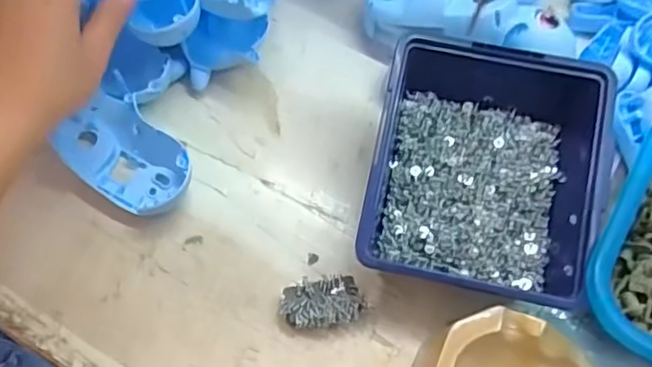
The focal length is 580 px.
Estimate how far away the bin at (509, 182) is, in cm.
39.4
